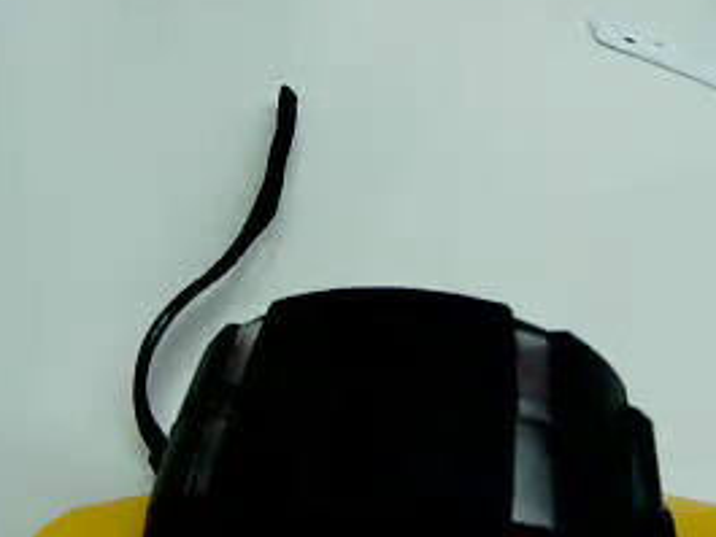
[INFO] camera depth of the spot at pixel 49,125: 219 mm
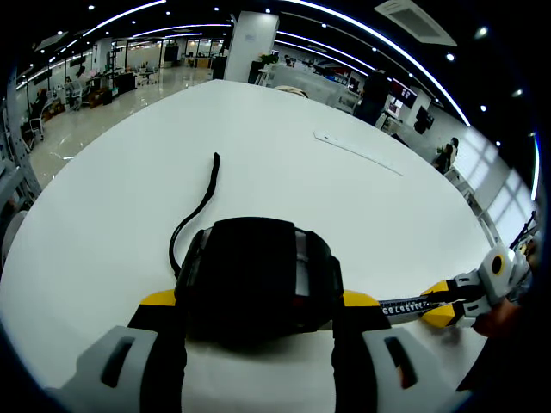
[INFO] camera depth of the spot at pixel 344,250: 181 mm
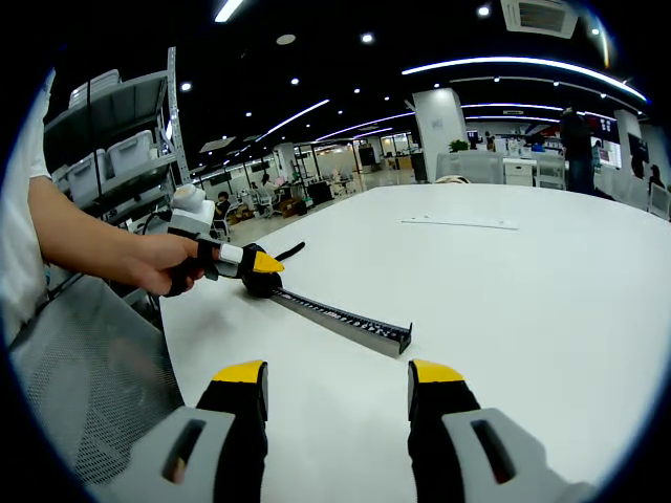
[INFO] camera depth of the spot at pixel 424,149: 4552 mm
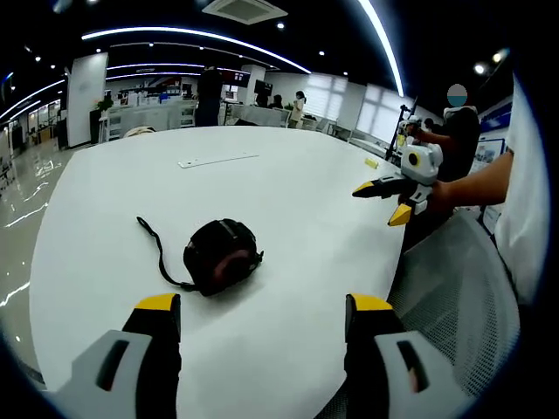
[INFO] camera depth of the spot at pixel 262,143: 867 mm
